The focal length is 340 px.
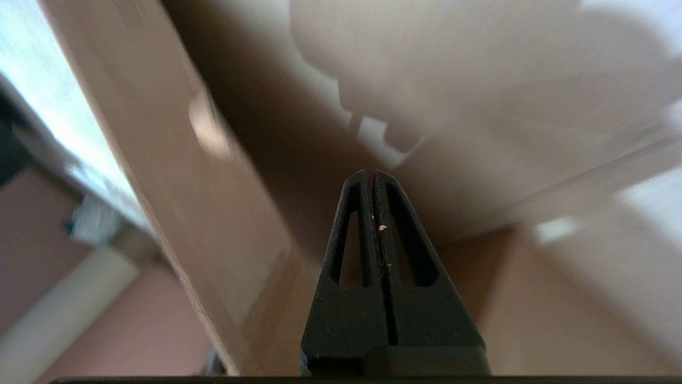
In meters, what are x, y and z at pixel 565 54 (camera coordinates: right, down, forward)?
(0.076, -0.047, 0.116)

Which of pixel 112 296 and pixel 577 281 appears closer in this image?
pixel 577 281

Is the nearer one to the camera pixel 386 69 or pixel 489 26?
pixel 489 26

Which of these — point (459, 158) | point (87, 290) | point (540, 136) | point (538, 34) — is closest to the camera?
point (538, 34)

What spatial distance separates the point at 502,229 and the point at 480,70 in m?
0.097

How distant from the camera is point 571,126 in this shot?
5.20 inches

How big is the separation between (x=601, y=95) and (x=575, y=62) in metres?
0.016

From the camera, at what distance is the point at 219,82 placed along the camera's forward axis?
0.810 ft

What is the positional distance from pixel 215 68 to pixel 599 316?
0.270 metres

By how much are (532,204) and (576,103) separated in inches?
2.39

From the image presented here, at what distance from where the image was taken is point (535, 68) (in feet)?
0.408

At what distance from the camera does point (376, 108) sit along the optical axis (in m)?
0.183

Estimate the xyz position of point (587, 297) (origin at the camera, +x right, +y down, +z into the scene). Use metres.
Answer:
(0.127, 0.054, 0.176)

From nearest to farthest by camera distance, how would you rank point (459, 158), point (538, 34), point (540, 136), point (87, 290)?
point (538, 34) → point (540, 136) → point (459, 158) → point (87, 290)

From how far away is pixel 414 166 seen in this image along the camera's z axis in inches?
7.83

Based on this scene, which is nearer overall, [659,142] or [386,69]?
[659,142]

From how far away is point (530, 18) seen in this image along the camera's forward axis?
0.114m

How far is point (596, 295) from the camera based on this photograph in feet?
0.604

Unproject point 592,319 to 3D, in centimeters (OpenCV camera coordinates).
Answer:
(12.3, 6.2, 16.7)

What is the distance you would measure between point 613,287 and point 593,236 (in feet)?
0.130

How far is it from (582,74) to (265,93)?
174mm

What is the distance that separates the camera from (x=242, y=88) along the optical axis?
237 mm

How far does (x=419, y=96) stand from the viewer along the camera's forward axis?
162 mm
